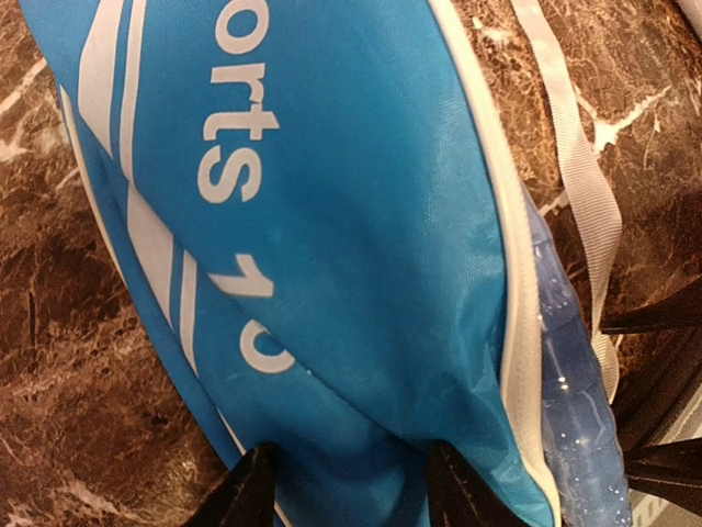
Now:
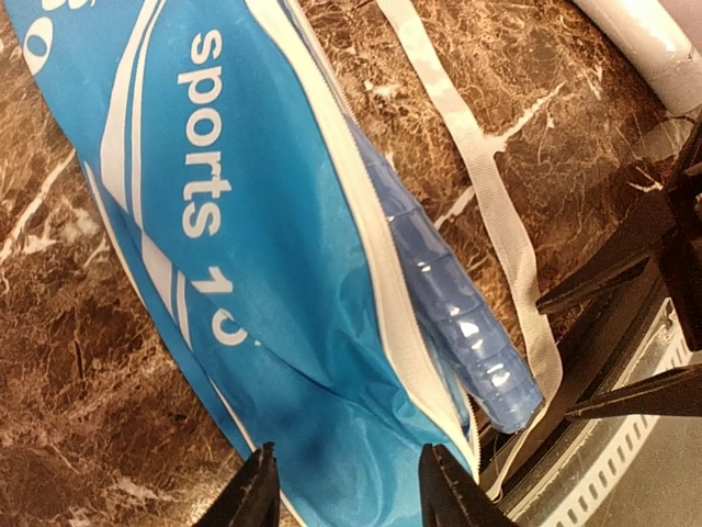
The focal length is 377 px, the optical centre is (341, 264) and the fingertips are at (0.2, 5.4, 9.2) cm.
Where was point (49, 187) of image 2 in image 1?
[34, 78]
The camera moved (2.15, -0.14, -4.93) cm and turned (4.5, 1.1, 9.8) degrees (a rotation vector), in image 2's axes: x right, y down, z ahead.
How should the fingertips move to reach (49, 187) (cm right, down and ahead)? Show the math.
Match in image 1: (34, 78)
Lens distortion: too large to triangulate
Estimated depth: about 14.2 cm
Right of the camera: about -14.2 cm
Down from the camera: about -3.8 cm
From the fingertips = (right, down, depth) - fingertips = (-14.2, -3.8, 14.2) - (0.2, 5.4, 9.2) = (-14.4, -9.2, 5.0) cm
Between the fingers? no
